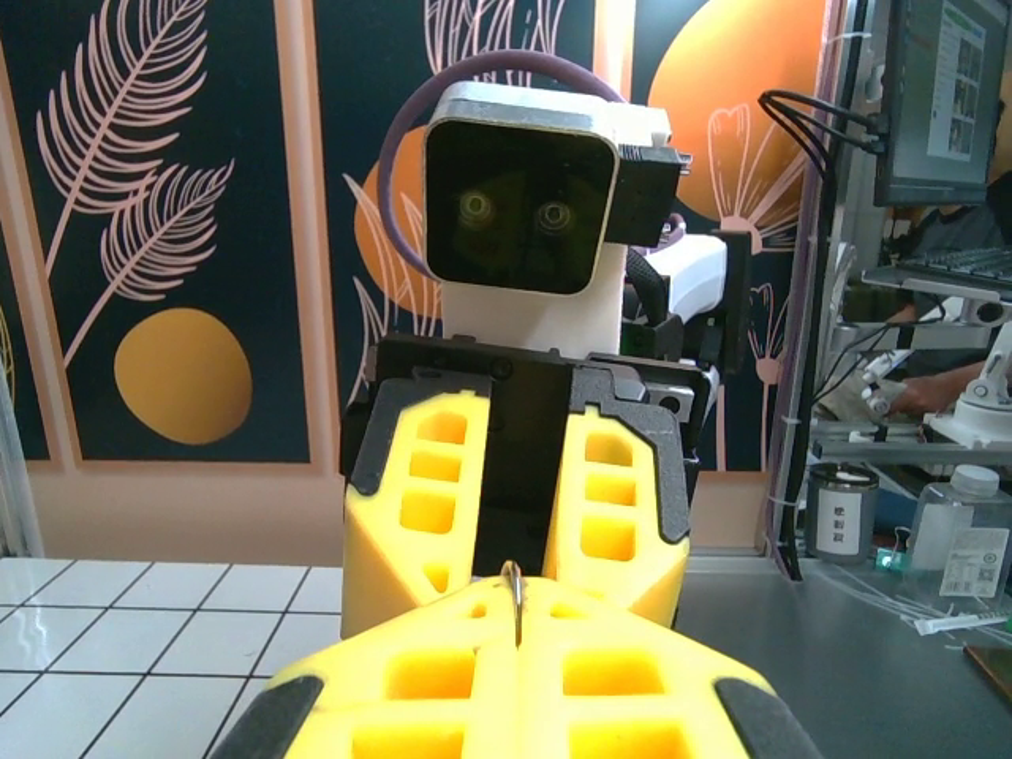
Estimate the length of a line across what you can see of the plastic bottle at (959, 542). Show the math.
Actual size ≈ 16.5 cm
Opposite edges: (959, 467), (959, 612)
Size in pixels = 612 - 467 = 145 px
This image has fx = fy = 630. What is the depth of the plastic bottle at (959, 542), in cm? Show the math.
Distance from the camera = focal length · actual size / size in pixels = 630 · 16.5 / 145 = 71.7 cm
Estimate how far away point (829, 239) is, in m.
0.69
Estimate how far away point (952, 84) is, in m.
0.62
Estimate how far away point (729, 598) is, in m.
0.73
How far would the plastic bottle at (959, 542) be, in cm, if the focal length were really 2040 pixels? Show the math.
Distance from the camera = focal length · actual size / size in pixels = 2040 · 16.5 / 145 = 232.1 cm
